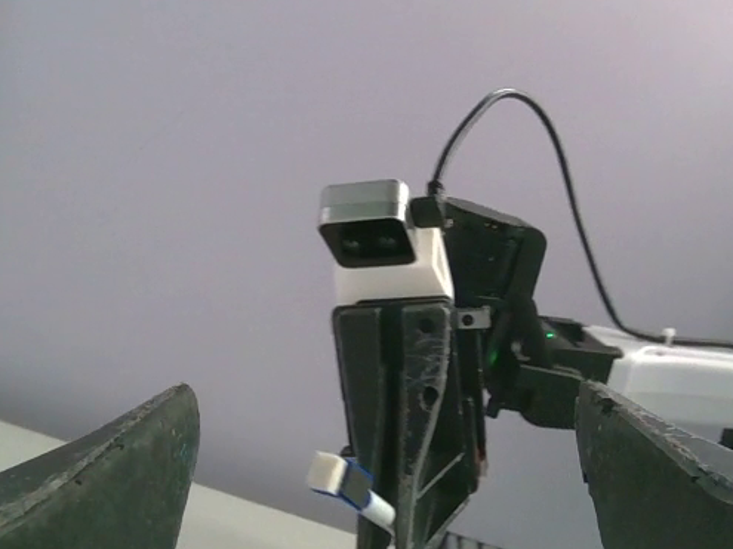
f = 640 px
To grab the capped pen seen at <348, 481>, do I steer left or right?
Left.

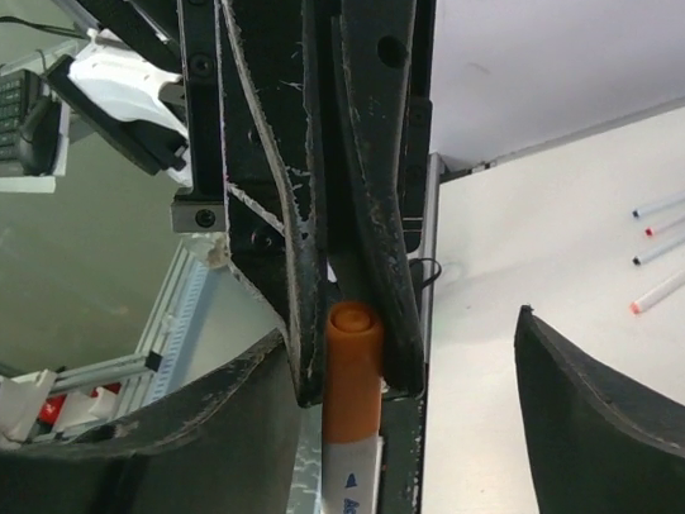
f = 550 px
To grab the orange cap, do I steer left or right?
Left.

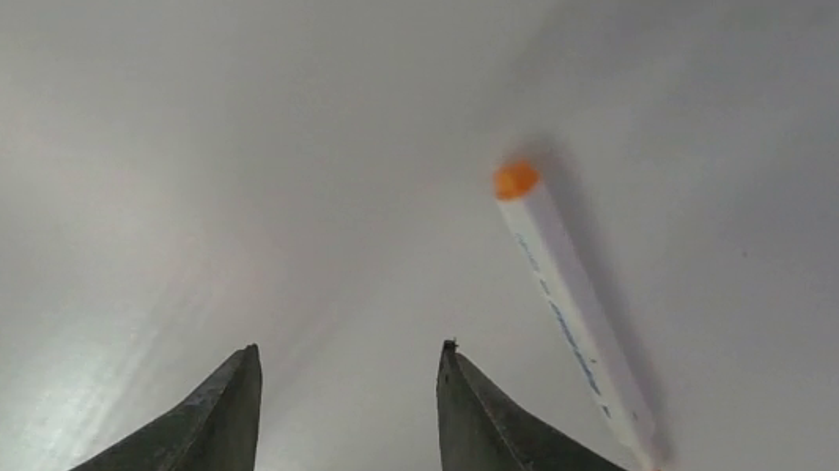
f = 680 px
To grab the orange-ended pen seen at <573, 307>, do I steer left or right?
Right.

